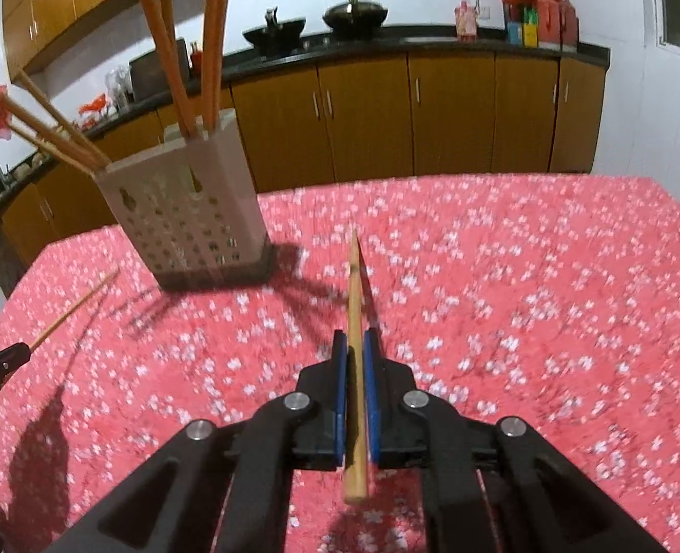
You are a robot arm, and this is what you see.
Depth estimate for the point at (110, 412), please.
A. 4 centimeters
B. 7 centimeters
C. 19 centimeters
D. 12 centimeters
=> C
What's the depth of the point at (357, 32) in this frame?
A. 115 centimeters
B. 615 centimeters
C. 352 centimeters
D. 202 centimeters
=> A
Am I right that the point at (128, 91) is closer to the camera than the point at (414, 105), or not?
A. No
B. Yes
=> A
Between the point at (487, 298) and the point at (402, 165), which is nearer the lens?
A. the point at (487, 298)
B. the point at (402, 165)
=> A
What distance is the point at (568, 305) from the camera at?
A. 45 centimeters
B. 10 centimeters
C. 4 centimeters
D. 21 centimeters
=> D
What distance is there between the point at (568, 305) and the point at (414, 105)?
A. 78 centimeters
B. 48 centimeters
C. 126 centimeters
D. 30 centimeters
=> C
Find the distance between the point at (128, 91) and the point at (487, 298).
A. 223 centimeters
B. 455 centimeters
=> A
